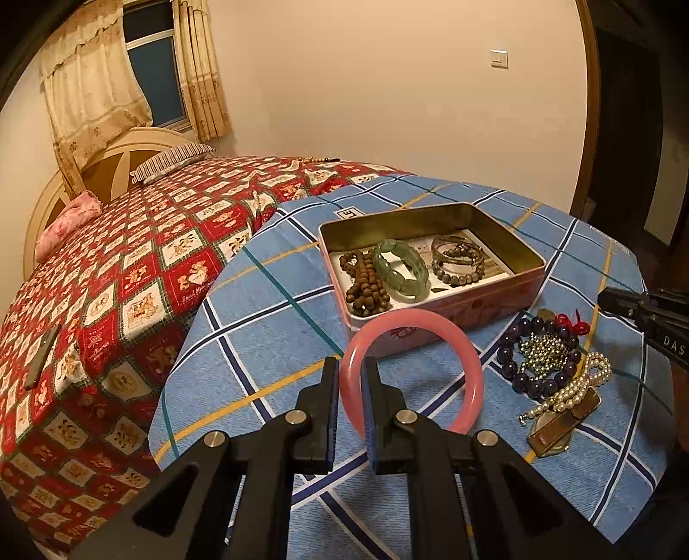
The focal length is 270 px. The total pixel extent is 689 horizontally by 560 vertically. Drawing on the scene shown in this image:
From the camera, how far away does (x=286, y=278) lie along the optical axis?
0.280 metres

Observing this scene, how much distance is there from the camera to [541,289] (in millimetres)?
233

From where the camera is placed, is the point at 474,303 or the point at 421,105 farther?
the point at 421,105

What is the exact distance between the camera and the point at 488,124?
3.104ft

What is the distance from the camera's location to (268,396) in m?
0.174

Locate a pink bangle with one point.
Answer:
(465, 357)

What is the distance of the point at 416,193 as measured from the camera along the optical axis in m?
0.415

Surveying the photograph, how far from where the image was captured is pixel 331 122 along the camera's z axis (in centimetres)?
158.0

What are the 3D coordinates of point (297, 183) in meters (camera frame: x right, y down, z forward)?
(-0.106, -0.242, 0.523)

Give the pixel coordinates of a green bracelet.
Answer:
(400,269)

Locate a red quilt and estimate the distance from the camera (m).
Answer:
(129,275), 0.345 m

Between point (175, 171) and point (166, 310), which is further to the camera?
point (175, 171)

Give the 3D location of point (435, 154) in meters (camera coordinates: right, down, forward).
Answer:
(0.487, -0.786, 1.249)

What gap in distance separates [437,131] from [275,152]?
5.359 ft

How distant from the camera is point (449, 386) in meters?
0.175

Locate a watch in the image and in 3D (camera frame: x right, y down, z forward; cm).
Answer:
[555,426], at (14.1, 8.8, 12.1)

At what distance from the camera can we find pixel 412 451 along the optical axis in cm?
6.6

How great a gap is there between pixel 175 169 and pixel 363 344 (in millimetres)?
1882

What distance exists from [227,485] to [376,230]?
11.32 inches

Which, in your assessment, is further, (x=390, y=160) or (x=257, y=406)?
(x=390, y=160)

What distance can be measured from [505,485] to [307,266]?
27.5 centimetres

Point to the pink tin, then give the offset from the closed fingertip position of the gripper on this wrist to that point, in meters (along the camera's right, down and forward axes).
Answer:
(473,301), offset (0.099, -0.031, 0.060)
